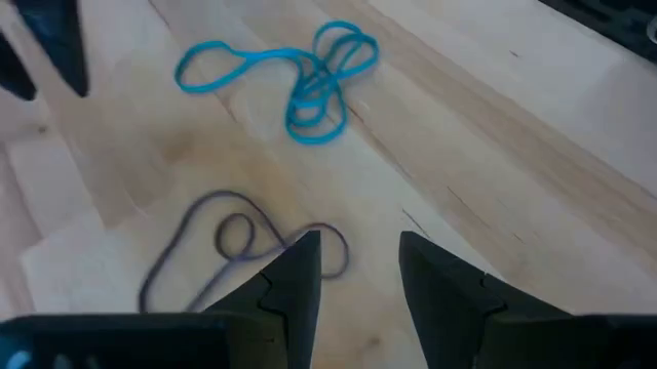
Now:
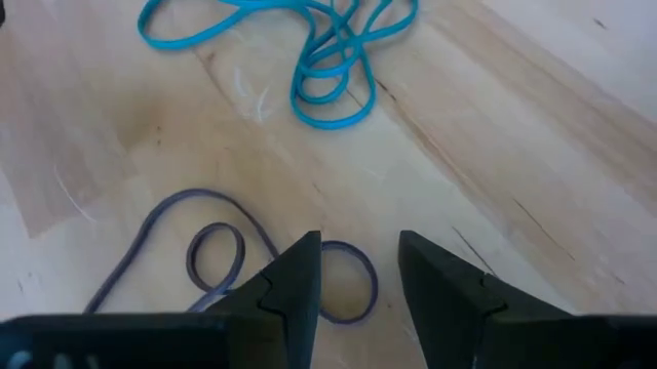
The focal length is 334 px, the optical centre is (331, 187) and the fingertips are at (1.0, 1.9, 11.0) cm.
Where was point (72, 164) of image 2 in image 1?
[131, 178]
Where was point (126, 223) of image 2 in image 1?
[171, 217]
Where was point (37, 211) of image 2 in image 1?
[110, 213]
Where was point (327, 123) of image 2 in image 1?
[312, 139]
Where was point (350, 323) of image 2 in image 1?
[331, 278]
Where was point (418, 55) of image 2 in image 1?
[379, 86]
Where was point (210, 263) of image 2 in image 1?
[231, 242]
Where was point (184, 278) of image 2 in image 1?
[212, 252]
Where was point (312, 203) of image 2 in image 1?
[303, 197]
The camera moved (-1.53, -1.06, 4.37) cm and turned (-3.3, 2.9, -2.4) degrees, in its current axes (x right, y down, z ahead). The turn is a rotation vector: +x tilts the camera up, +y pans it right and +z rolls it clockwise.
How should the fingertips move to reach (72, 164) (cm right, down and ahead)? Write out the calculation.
In image 1: (131, 178)
Lens distortion: small
With the camera's turn undone = (131, 178) rotated by (3.3, -2.9, 2.4) degrees = (107, 149)
Shift in x = 107 − 72 = 35 px
Pixels from centre = 107 − 331 = -224 px
Depth = (focal length × move right − pixels from centre × move ahead) ÷ shift = (334 × (-1.53) − (-224) × 4.37) ÷ 35 = (-511.02 − (-978.88)) ÷ 35 = 467.86 ÷ 35 = 13.4 cm
Right of the camera ≈ -10.6 cm
Down from the camera ≈ -0.9 cm
Offset = (right, down, depth) − fingertips = (-10.6, -0.9, 13.4) − (1.0, 1.9, 11.0) = (-11.6, -2.8, 2.4) cm
Would the fingertips close on that exact spot? no
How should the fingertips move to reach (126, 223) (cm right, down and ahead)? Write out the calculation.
In image 1: (171, 217)
Lens distortion: small
With the camera's turn undone = (171, 217) rotated by (3.3, -2.9, 2.4) degrees = (149, 191)
Shift in y = 191 − 223 = -32 px
Pixels from centre = 191 − 187 = 4 px
Depth = (focal length × move down − pixels from centre × move ahead) ÷ shift = (334 × (-1.06) − 4 × 4.37) ÷ (-32) = (-354.04 − 17.48) ÷ (-32) = -371.52 ÷ (-32) = 11.6 cm
Right of the camera = (x − centre x) × depth ÷ focal length = (126 − 331) × 11.6 ÷ 334 = -7.1 cm
Down from the camera = (y − centre y) × depth ÷ focal length = (223 − 187) × 11.6 ÷ 334 = 1.3 cm
Offset = (right, down, depth) − fingertips = (-7.1, 1.3, 11.6) − (1.0, 1.9, 11.0) = (-8.1, -0.6, 0.6) cm
Would the fingertips close on that exact spot? no
